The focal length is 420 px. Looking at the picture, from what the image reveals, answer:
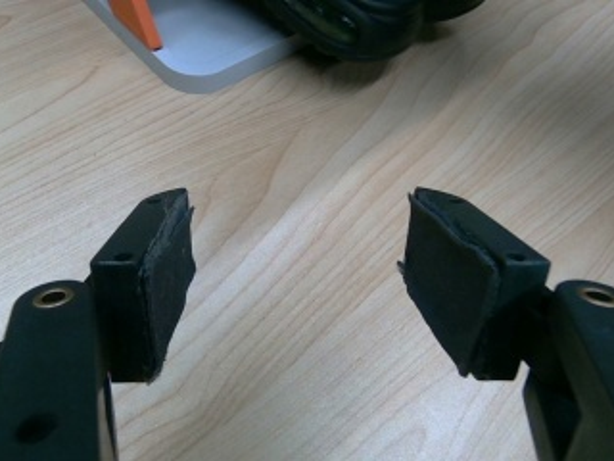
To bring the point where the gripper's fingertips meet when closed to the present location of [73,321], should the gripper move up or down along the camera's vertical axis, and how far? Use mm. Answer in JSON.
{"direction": "down", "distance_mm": 19}

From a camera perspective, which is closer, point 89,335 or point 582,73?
point 89,335

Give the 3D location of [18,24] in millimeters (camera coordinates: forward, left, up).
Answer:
(217, 160, 115)

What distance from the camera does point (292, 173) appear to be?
0.20 m

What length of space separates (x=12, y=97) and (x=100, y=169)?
2.55 inches

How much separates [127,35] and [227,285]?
15.3cm

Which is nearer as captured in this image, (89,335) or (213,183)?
(89,335)

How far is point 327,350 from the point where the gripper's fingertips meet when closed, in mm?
76

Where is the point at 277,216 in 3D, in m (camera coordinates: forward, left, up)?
(0.189, 0.014, 0.006)

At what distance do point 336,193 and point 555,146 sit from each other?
13.9cm

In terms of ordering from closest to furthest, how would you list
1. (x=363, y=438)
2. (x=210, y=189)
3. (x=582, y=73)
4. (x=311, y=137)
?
(x=363, y=438) < (x=210, y=189) < (x=311, y=137) < (x=582, y=73)

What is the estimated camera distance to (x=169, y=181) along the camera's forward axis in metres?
0.19

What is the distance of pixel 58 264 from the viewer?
0.16 metres

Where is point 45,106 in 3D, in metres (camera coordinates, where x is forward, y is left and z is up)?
(0.193, 0.128, 0.061)

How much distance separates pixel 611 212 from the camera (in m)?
0.23

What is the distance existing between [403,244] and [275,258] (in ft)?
0.20

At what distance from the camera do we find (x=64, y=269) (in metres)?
0.16

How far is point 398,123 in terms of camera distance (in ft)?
0.77

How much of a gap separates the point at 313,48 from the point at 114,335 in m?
0.23

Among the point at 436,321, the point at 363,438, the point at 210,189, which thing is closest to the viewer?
the point at 436,321

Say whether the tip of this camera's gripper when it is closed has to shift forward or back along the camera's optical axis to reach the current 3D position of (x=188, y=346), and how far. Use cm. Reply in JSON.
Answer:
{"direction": "forward", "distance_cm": 4.4}

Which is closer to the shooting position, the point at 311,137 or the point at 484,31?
the point at 311,137

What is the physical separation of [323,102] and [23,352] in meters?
0.20

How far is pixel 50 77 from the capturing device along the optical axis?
0.666 ft

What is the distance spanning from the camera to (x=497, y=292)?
76 mm

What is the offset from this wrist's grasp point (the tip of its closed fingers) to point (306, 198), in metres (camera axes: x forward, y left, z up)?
(0.089, -0.004, 0.010)

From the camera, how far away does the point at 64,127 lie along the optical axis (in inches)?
7.45
